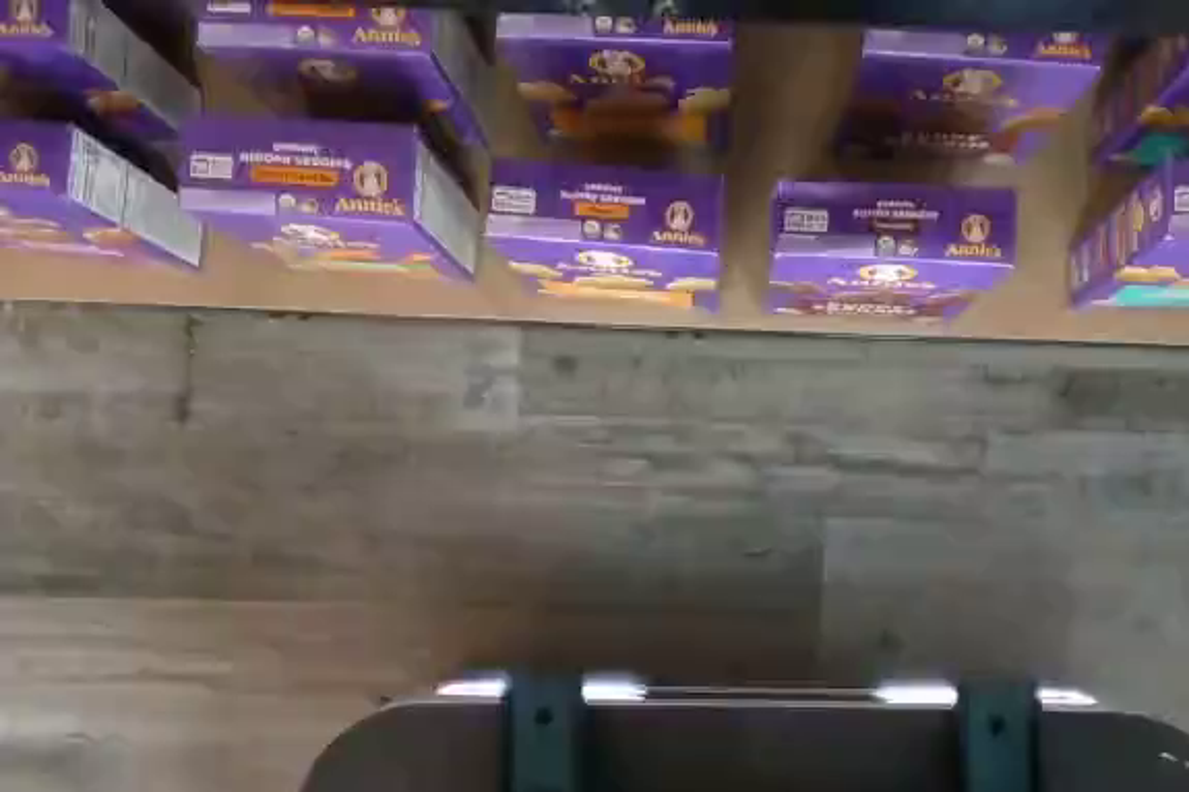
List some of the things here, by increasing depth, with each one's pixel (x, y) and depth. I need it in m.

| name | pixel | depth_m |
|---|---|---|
| purple snack box | [892, 251] | 0.725 |
| purple snack box | [571, 232] | 0.728 |
| purple snack box | [305, 193] | 0.729 |
| purple snack box | [63, 191] | 0.735 |
| purple snack box | [360, 63] | 0.759 |
| purple snack box | [915, 92] | 0.776 |
| purple snack box | [668, 83] | 0.792 |

